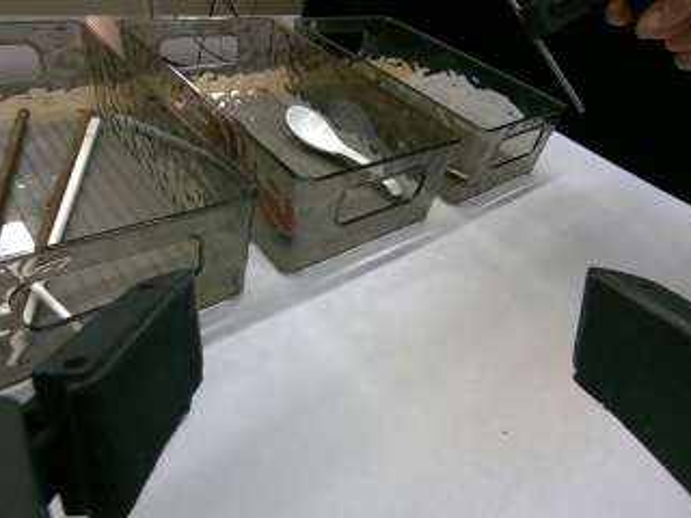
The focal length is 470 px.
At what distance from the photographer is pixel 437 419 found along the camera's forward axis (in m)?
0.256

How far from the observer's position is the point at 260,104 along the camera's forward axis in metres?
0.488

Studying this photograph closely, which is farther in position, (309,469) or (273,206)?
(273,206)

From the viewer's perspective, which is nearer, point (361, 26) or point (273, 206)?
point (273, 206)

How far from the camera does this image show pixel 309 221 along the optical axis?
0.290 m

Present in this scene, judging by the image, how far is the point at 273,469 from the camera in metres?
0.218

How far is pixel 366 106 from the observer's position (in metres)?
0.418

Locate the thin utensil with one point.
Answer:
[556, 72]

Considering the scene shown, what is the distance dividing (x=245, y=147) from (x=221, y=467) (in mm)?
184

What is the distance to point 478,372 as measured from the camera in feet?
0.942

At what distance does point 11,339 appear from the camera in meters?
0.203

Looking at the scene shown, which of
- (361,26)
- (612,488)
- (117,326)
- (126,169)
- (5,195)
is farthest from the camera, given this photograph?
(361,26)

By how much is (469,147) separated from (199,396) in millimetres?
284

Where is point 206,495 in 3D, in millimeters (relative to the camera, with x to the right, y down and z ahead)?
(-61, 103, 204)

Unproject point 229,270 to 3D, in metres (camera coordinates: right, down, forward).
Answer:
(-0.066, 0.007, 0.269)

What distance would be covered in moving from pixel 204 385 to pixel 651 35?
35.2cm

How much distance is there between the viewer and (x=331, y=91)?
44.9 centimetres

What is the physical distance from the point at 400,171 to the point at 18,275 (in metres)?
0.224
